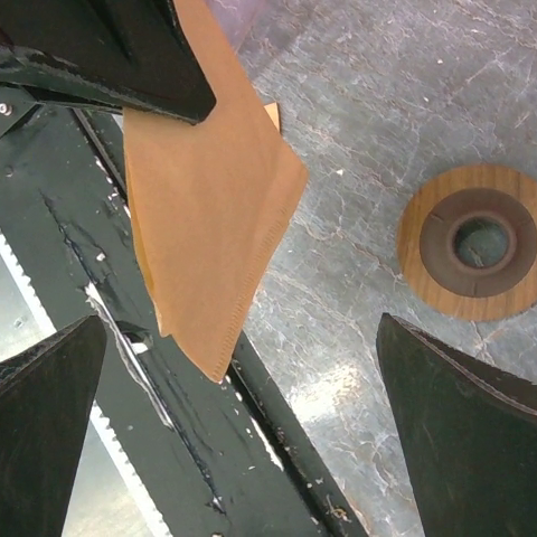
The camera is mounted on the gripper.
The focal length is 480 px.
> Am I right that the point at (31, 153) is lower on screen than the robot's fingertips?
No
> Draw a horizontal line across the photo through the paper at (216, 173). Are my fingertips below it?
Yes
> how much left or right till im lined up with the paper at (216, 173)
Left 0.8 cm
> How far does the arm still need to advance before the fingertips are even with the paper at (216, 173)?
5.6 cm
